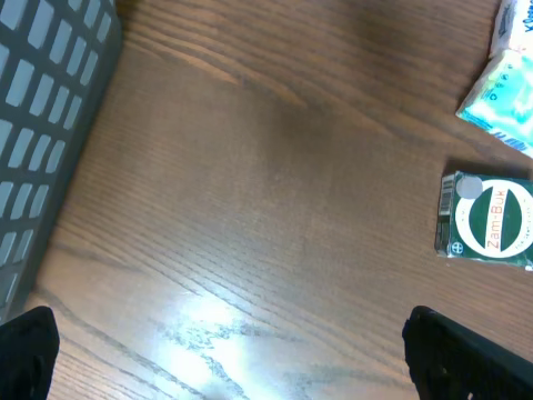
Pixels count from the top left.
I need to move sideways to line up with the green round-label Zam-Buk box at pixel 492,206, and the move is 19cm right.
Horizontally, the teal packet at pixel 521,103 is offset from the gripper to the right.
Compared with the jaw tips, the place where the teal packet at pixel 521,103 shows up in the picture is higher.
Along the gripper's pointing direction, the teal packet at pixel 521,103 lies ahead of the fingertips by 19cm.
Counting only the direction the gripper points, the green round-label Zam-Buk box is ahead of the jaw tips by 16cm.
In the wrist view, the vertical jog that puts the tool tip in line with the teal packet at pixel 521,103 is 2cm up.
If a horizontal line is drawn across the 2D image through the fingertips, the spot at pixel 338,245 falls above it.
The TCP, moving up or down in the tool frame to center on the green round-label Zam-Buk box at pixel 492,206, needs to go 4cm down.
